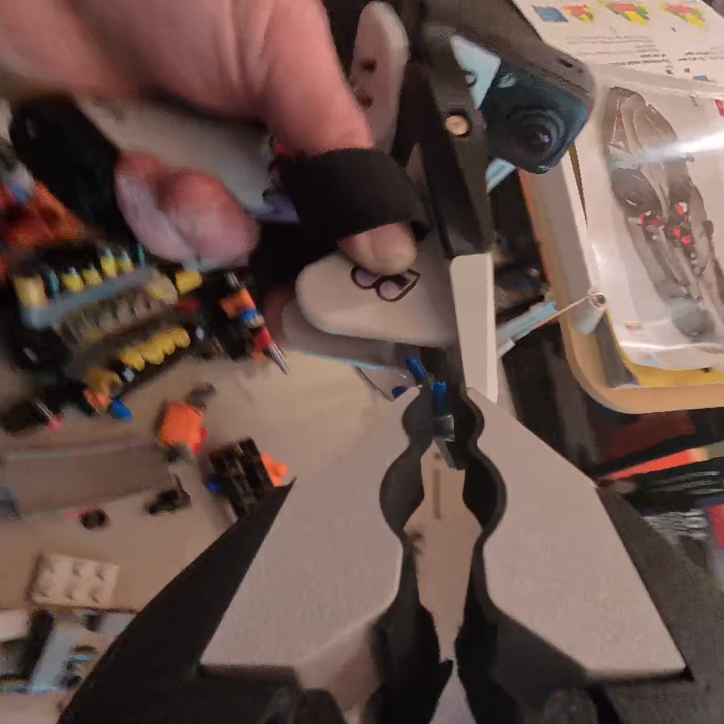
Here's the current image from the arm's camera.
Prompt: Quick one: depth of the point at (x=314, y=483)?
Response: 9.3 centimeters.

Prompt: What's the camera's distance to the point at (x=678, y=14)?
Response: 52.7 centimeters.

Prompt: Which is the more distant of the point at (x=599, y=300) and the point at (x=517, y=49)?
Response: The point at (x=599, y=300).

Prompt: In the actual world, the point at (x=314, y=483) is how far from the point at (x=517, y=49)?
Response: 19.6 centimeters.

Prompt: Range to the point at (x=90, y=99)?
Response: 16.1 centimeters.

Prompt: In three-dimensional space, how far apart are the point at (x=599, y=300) and the point at (x=211, y=82)?
Response: 27.9 centimeters.

